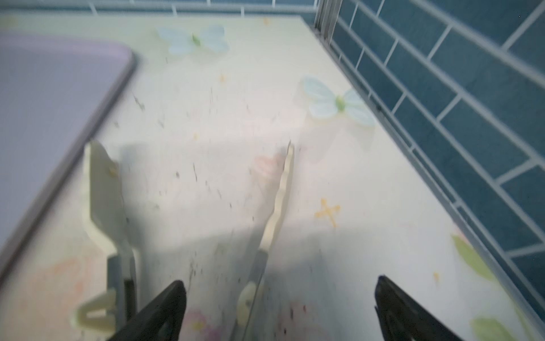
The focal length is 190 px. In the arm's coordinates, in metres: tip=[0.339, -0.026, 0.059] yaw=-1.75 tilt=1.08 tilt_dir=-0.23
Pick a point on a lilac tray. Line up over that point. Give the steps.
Lilac tray: at (63, 77)
Spot straight below the gripper: (269, 299)
Offset right in the picture ≈ -0.236 m
Offset up in the picture ≈ 0.202 m
Picture right, in the arm's axes = (cos(yaw), sin(yaw)) = (cos(-1.75), sin(-1.75)) = (-0.178, -0.984)
Picture up, in the arm's axes = (-sin(yaw), cos(yaw)) = (0.984, -0.178)
Move = offset right * picture right + offset up * picture up = -0.236 * (-0.178, -0.984) + 0.202 * (0.984, -0.178) = (0.241, 0.196) m
Target = tip + move = (0.339, -0.026) + (0.241, 0.196) = (0.580, 0.170) m
Distance to move = sqrt(0.241^2 + 0.196^2) = 0.311 m
Lined up before moving (within 0.02 m)? 0.311 >= 0.02, so no
